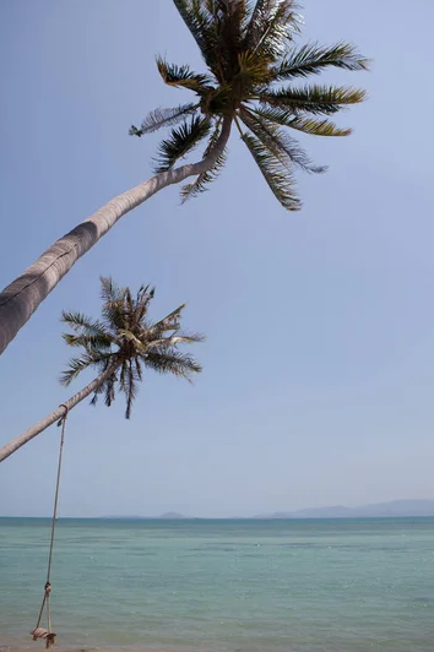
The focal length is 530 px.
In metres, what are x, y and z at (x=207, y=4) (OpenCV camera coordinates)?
(-0.16, -5.59, 8.99)

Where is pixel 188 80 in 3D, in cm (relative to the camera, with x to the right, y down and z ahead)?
(-49, -419, 885)

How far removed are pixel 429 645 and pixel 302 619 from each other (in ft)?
13.0

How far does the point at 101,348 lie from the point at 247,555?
1113 inches

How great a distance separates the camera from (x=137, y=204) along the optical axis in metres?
7.09

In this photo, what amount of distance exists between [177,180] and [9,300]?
15.0 feet

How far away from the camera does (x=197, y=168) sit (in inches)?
345

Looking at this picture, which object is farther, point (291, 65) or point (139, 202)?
point (291, 65)

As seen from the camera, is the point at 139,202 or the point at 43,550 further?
the point at 43,550

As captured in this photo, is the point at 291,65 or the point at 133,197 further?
the point at 291,65

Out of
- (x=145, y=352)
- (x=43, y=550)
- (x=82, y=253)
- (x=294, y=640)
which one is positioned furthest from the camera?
(x=43, y=550)

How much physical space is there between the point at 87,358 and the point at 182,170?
32.5 feet

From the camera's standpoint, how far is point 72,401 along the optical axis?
498 inches

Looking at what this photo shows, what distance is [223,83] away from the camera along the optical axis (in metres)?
9.09

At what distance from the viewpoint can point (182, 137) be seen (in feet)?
32.3

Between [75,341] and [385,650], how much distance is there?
11596 millimetres

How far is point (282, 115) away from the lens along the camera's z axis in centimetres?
981

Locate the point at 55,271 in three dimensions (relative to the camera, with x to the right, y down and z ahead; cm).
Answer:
(-150, -51, 489)

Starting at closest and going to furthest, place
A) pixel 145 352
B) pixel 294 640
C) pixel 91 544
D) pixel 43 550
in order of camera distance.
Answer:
pixel 294 640 < pixel 145 352 < pixel 43 550 < pixel 91 544

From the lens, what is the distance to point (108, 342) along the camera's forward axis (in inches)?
656

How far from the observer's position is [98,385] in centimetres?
1486

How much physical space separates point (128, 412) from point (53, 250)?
13247mm

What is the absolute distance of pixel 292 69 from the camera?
947 cm
